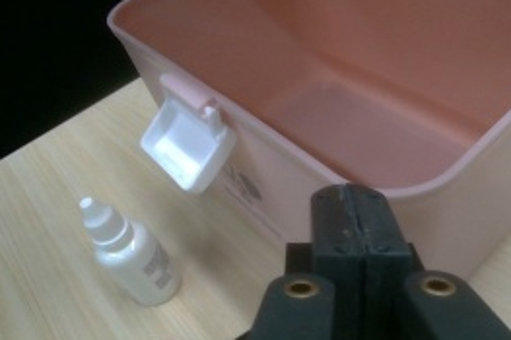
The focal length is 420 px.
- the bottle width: 2.7cm.
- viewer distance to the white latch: 18.3cm.
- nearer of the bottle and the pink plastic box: The bottle.
